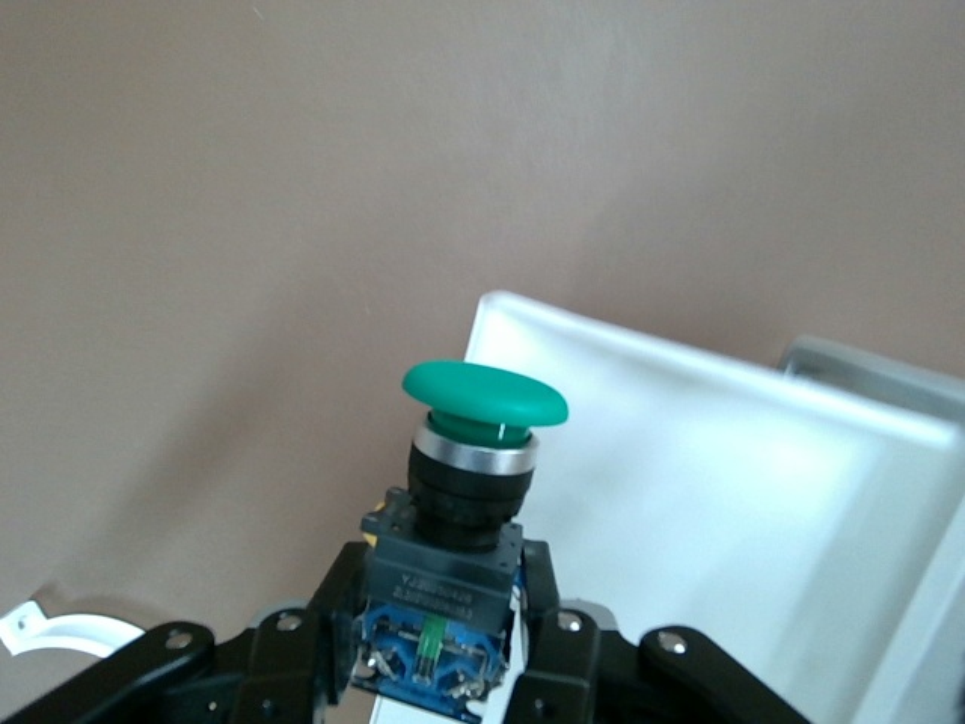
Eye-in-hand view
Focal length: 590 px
(1) The green cap — depth? Tell me briefly.
Solution: Maybe 13.4 cm.
(2) How long would the green cap be if I held it up to a ruler? Tell me briefly.
Solution: 3.8 cm, roughly.
(3) Estimate depth: the white drawer tray. Tell me briefly.
Solution: Maybe 29.1 cm.
